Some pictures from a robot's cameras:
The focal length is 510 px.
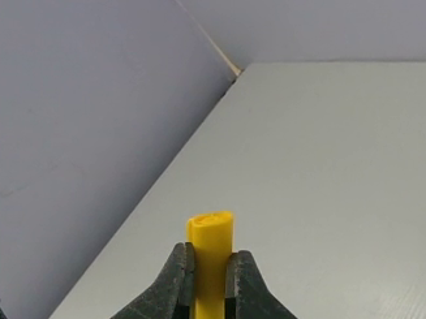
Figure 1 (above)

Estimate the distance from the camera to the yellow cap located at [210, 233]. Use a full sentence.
Along the camera's viewing axis, the yellow cap located at [210, 233] is 13.7 centimeters out.
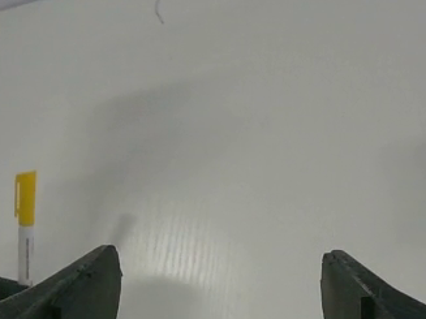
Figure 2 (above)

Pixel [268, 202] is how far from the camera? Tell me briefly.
Looking through the camera, pixel [268, 202] is about 37.1 centimeters away.
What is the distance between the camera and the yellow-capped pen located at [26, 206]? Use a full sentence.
Looking through the camera, the yellow-capped pen located at [26, 206] is about 45.0 centimeters away.
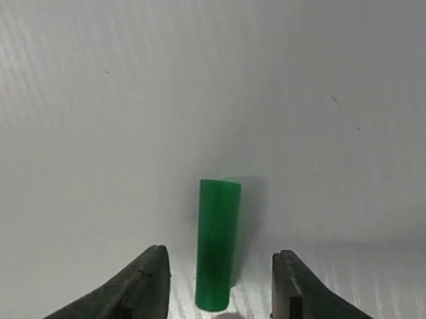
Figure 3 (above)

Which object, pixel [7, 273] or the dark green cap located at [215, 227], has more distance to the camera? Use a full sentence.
Of pixel [7, 273] and the dark green cap located at [215, 227], the one farther from the camera is pixel [7, 273].
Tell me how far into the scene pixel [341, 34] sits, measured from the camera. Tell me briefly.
Pixel [341, 34] has a depth from the camera of 14.6 centimeters.
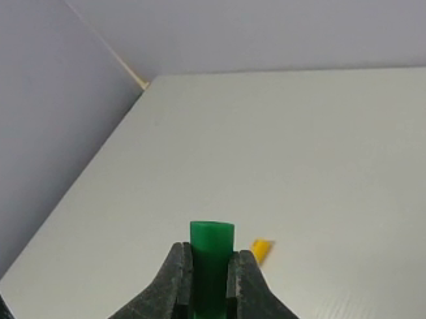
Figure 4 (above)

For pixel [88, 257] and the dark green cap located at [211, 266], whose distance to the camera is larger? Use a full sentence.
Between pixel [88, 257] and the dark green cap located at [211, 266], the more distant from the lens is pixel [88, 257].
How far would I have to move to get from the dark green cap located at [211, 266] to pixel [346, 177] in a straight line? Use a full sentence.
The real-world distance between the dark green cap located at [211, 266] and pixel [346, 177] is approximately 36.8 centimeters.
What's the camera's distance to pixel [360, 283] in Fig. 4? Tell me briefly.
Pixel [360, 283] in Fig. 4 sits 39.3 centimeters from the camera.
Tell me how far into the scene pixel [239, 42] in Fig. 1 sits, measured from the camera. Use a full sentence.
From where the picture was taken, pixel [239, 42] in Fig. 1 is about 81.0 centimeters away.
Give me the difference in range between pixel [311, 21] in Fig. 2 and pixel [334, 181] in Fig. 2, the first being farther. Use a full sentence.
The offset in depth of pixel [311, 21] in Fig. 2 relative to pixel [334, 181] in Fig. 2 is 6.5 centimeters.
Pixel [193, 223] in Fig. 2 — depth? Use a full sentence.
Pixel [193, 223] in Fig. 2 has a depth from the camera of 39.3 centimeters.
